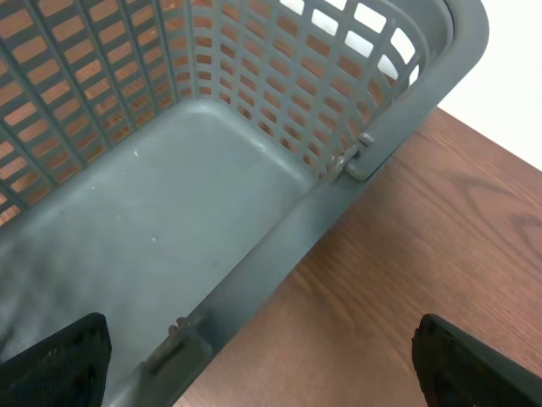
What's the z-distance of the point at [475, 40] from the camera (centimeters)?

Roughly 20.6cm from the viewpoint.

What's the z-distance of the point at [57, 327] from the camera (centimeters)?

Roughly 35.1cm from the viewpoint.

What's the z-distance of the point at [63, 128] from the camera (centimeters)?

Roughly 34.6cm from the viewpoint.

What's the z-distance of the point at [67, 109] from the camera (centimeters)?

Roughly 34.2cm from the viewpoint.

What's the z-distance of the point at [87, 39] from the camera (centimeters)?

Roughly 31.6cm from the viewpoint.

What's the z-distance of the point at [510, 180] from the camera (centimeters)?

Roughly 51.6cm from the viewpoint.

